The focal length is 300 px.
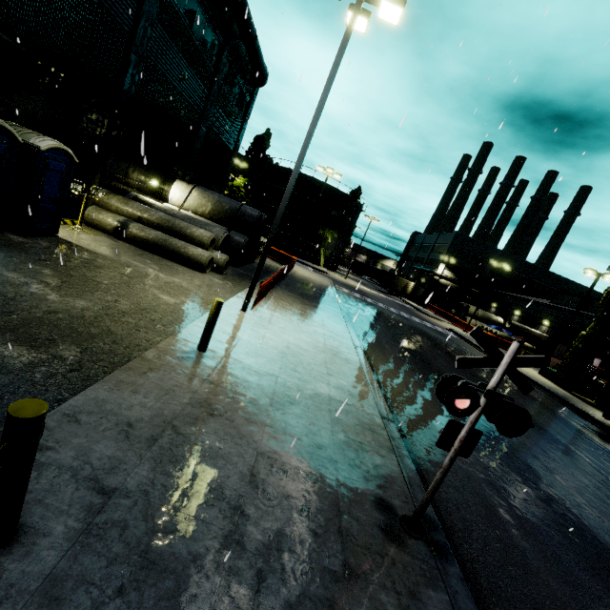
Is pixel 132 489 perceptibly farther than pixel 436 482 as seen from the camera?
No

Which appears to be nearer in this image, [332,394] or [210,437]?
[210,437]

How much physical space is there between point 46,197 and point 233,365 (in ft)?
28.4

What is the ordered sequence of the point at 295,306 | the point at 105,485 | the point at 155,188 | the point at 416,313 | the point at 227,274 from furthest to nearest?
the point at 416,313
the point at 155,188
the point at 227,274
the point at 295,306
the point at 105,485

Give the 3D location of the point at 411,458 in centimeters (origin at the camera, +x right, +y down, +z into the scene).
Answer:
(214, 310, 614)

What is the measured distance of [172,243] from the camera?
13.6m

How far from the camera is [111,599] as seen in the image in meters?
2.28

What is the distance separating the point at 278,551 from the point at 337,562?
0.67 metres

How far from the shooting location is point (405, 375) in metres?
11.8

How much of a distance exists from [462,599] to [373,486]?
151 centimetres

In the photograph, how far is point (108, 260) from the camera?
10266mm

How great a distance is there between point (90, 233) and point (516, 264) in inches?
2569

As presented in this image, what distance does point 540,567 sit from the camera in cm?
478

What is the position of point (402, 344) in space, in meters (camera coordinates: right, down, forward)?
(5.52, 2.24, 17.23)

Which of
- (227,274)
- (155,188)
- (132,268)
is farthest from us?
(155,188)

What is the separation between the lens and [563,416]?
1616cm

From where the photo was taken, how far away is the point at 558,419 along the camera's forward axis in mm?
14805

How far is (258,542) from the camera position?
3.12 m

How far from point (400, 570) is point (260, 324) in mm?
7198

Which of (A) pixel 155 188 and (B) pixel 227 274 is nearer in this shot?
(B) pixel 227 274

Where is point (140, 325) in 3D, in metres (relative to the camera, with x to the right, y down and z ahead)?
(-3.69, 0.46, 6.85)

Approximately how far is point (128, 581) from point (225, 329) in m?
6.05

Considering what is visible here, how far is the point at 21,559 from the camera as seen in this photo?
2293mm
